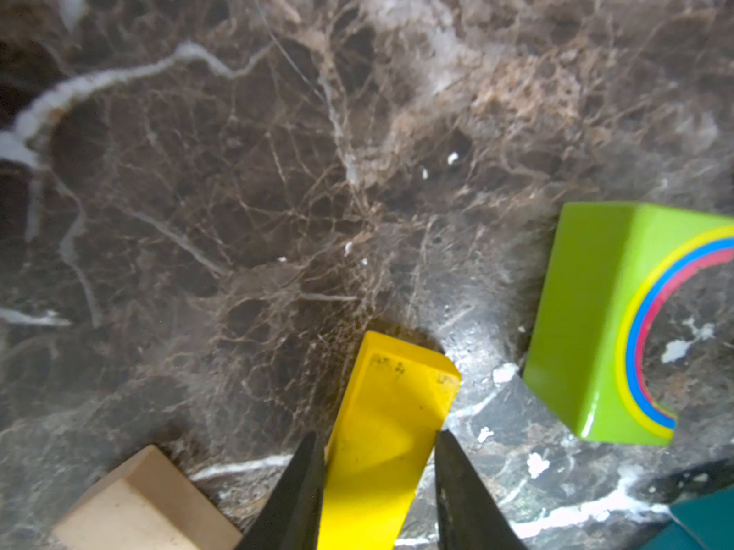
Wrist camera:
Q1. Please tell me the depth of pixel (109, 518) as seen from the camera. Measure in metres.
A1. approx. 0.094 metres

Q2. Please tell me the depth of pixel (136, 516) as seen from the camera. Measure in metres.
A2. approx. 0.094 metres

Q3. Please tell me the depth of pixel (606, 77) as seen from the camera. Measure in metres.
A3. approx. 0.088 metres

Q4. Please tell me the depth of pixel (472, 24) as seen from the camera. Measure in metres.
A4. approx. 0.084 metres

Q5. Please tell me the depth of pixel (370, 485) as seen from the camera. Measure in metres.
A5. approx. 0.093 metres

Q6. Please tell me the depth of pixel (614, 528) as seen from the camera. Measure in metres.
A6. approx. 0.123 metres

